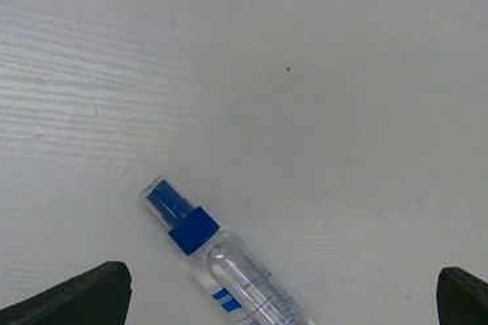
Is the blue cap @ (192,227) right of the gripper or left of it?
Left.
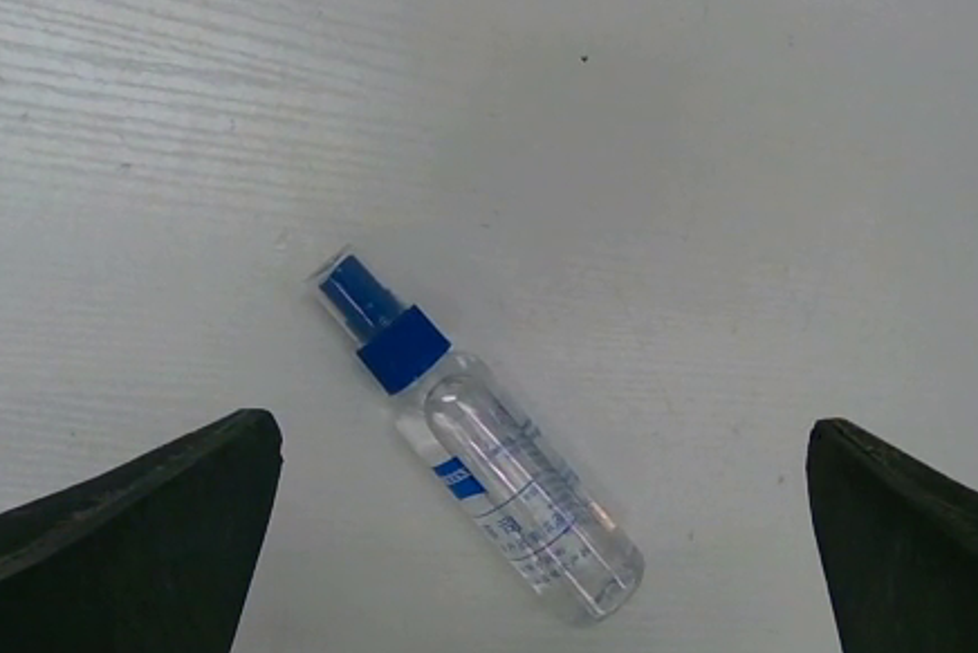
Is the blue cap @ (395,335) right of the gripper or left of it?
Left.
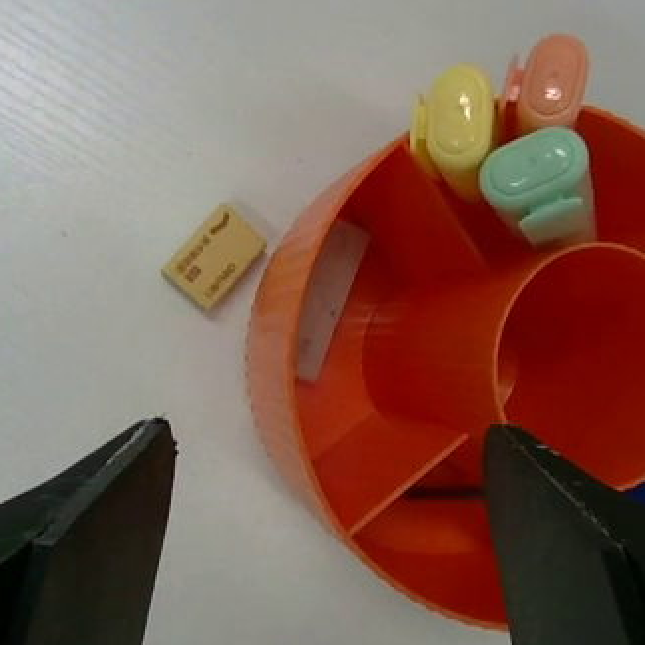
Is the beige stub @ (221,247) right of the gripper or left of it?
Left.
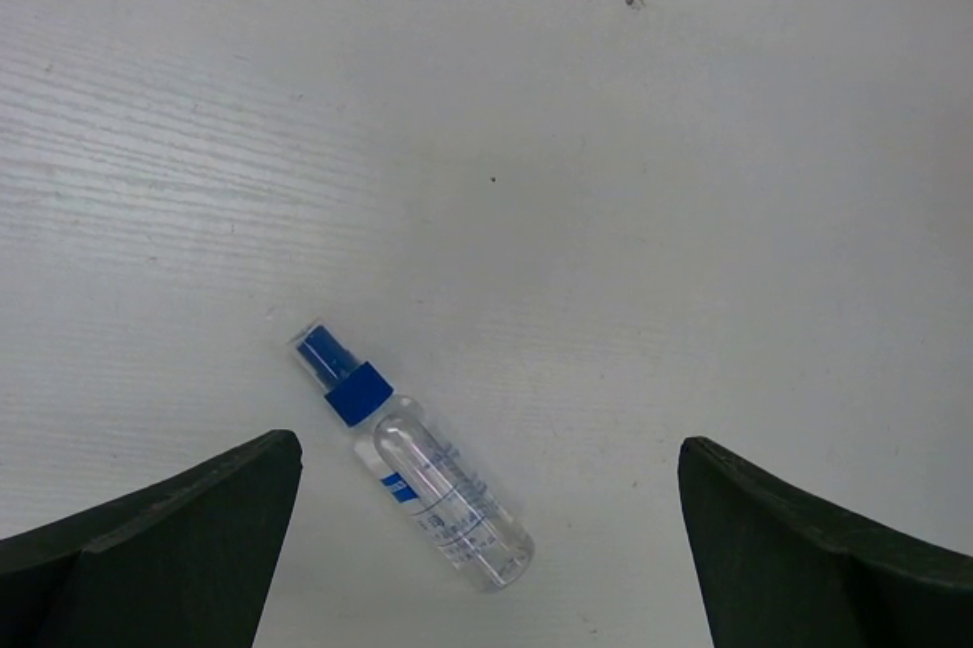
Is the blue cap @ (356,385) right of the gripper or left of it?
Left.
